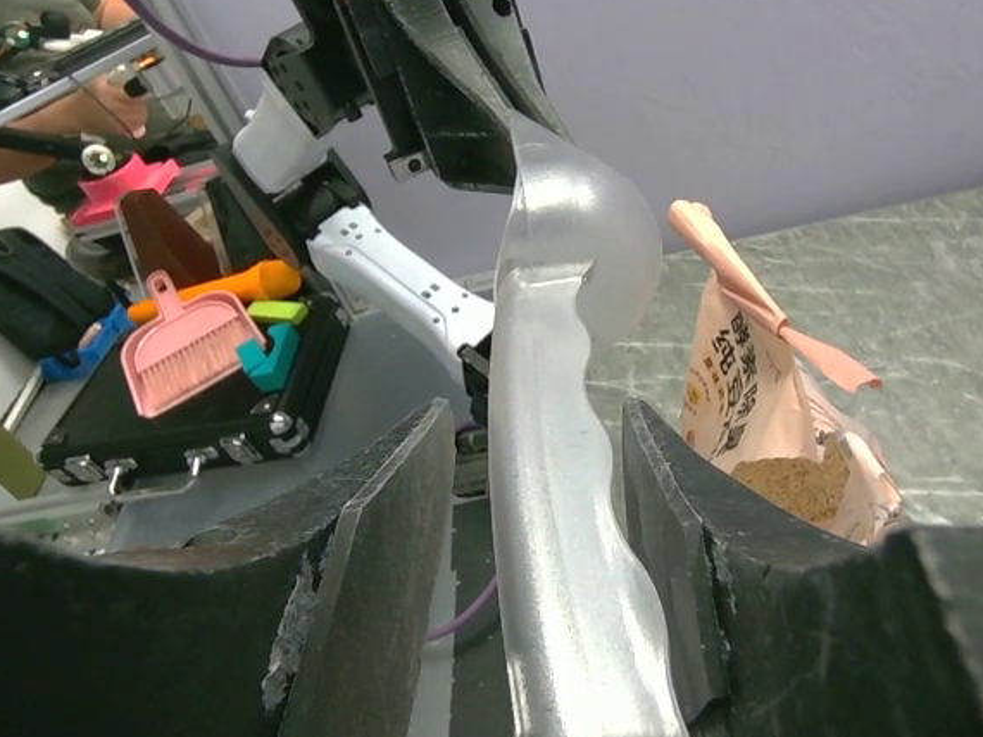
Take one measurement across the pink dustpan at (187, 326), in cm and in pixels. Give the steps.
Real span: about 14.2 cm
Edges: (122, 364), (237, 297)
Apparent span = sqrt((237 - 122)^2 + (364 - 297)^2) = 133 px
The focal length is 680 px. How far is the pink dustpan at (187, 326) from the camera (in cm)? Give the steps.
Depth = focal length * real span / apparent span = 680 * 14.2 / 133 = 72.6 cm
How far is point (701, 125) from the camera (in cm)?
74.9
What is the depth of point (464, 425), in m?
0.68
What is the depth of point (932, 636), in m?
0.03
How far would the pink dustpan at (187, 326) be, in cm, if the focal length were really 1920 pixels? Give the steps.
Depth = focal length * real span / apparent span = 1920 * 14.2 / 133 = 205.0 cm
